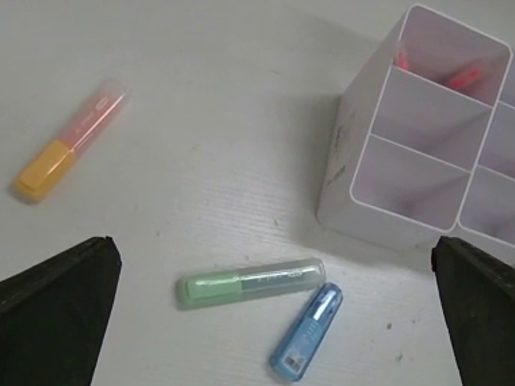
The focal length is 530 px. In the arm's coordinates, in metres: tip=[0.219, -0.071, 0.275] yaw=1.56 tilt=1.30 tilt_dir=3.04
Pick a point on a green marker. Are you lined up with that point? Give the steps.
Green marker: at (267, 281)
Going straight down, the gripper lands at: (170, 346)
Offset right in the image ≈ 0.068 m
Offset up in the image ≈ 0.051 m
Image right, in the arm's axes = (cos(yaw), sin(yaw)) = (cos(1.56), sin(1.56)) = (0.011, 1.000)
Image up, in the arm's axes = (-sin(yaw), cos(yaw)) = (-1.000, 0.011)
Move = offset right · image right + offset up · image up = 0.068 · (0.011, 1.000) + 0.051 · (-1.000, 0.011) = (-0.050, 0.069) m
Target = tip + move = (0.219, -0.071) + (-0.050, 0.069) = (0.169, -0.002) m
Distance to move = √((-0.050)² + 0.069²) = 0.085 m
Lined up (within 0.02 m)? 0.085 ≥ 0.02, so no
